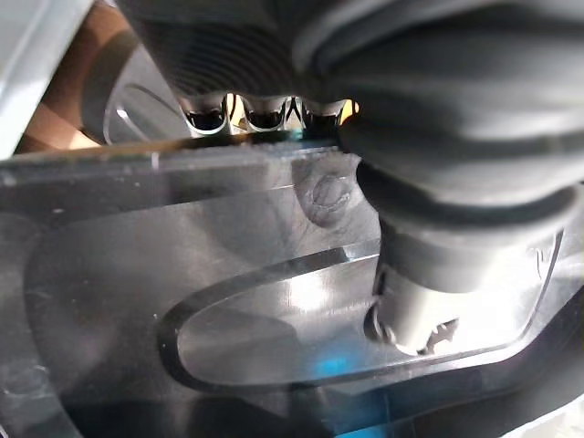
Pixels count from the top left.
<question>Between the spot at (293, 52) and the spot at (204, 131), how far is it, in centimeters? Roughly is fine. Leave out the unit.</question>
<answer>6</answer>
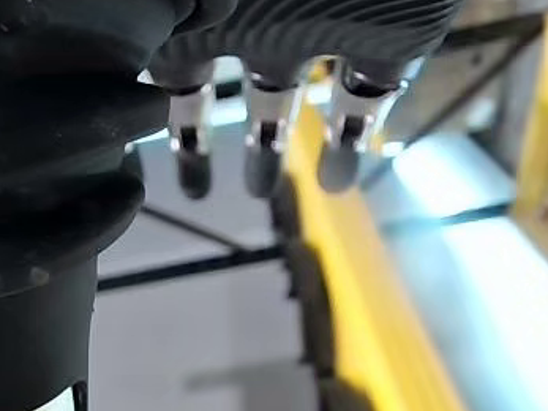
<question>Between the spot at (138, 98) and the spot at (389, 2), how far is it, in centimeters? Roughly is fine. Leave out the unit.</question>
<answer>6</answer>
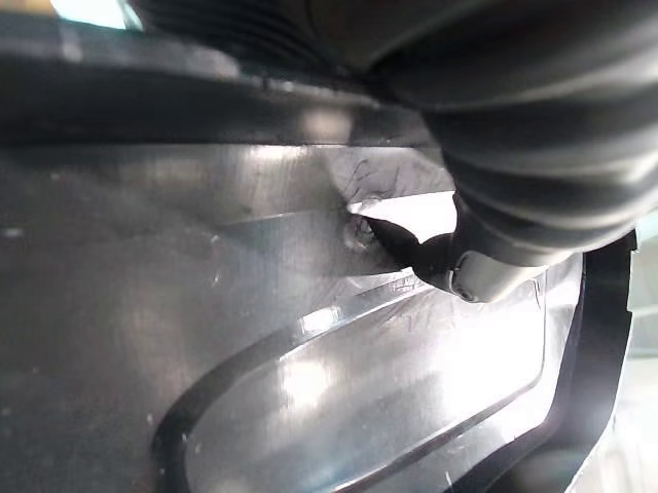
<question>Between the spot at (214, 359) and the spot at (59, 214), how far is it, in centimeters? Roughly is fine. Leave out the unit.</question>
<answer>5</answer>
